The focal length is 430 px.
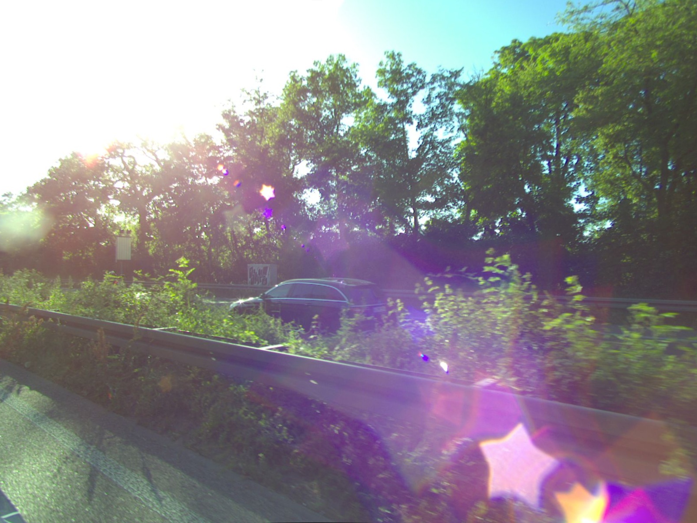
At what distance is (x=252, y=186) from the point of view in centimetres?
2612

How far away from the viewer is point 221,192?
30.9 metres

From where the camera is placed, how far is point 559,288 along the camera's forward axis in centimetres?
1799

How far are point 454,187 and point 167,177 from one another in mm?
22163

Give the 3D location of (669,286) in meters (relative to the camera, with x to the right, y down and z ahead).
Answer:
(10.99, 0.83, 15.72)

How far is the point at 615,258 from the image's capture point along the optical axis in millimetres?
16995

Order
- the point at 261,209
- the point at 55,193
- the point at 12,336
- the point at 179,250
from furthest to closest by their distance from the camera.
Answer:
1. the point at 55,193
2. the point at 179,250
3. the point at 261,209
4. the point at 12,336

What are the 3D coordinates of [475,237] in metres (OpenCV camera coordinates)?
(5.96, -1.12, 21.05)

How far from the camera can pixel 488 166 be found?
61.2 feet

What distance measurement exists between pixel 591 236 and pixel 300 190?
16.8 meters

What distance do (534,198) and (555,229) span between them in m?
1.45

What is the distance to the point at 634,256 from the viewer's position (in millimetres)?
16357

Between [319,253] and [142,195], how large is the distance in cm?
2012

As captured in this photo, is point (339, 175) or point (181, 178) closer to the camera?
point (339, 175)

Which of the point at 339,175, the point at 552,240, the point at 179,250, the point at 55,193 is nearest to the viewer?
the point at 552,240

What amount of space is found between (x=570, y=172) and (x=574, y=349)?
23.9 meters

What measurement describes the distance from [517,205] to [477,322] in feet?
50.1

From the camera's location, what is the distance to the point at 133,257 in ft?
133

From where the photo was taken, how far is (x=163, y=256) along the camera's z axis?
37.3 metres

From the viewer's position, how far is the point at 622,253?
17.3 meters

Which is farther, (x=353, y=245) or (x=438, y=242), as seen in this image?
(x=353, y=245)

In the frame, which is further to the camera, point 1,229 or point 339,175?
point 1,229

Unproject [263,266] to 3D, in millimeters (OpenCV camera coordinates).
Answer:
(-5332, 299, 26826)
